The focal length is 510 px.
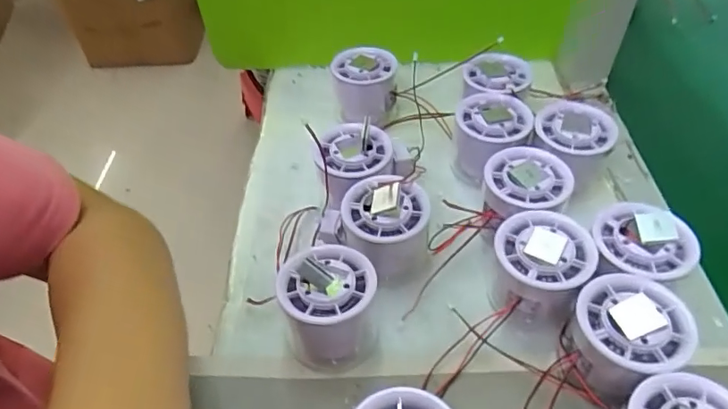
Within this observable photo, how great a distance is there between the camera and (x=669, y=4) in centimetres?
59.1

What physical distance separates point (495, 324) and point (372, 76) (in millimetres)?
236

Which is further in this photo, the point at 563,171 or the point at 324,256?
the point at 563,171

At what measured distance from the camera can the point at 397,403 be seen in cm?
24.9

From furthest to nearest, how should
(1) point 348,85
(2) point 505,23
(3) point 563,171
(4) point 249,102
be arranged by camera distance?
(4) point 249,102
(2) point 505,23
(1) point 348,85
(3) point 563,171

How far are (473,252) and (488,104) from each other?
0.393 ft

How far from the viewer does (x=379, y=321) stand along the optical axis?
336mm

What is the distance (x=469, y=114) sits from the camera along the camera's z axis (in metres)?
0.399

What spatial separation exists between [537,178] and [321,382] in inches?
7.62

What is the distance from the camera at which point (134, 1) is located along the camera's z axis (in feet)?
5.925

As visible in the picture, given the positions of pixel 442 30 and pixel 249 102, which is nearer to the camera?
pixel 442 30

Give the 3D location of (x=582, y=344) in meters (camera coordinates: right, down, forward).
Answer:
(0.118, 0.076, 0.278)

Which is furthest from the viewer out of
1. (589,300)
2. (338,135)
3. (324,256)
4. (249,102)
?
(249,102)

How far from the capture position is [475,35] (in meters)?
0.503

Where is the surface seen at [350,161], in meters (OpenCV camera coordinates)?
(-0.010, -0.031, 0.367)

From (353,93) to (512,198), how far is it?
178 mm

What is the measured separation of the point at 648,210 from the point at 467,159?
0.137 meters

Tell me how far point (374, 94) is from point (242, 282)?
0.646 ft

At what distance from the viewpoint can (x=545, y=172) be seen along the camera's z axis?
348 millimetres

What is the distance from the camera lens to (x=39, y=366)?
407mm

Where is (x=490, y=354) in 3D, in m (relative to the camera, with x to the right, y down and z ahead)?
(0.077, 0.091, 0.312)

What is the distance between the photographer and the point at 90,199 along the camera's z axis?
0.304 metres

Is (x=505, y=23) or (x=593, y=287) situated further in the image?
(x=505, y=23)
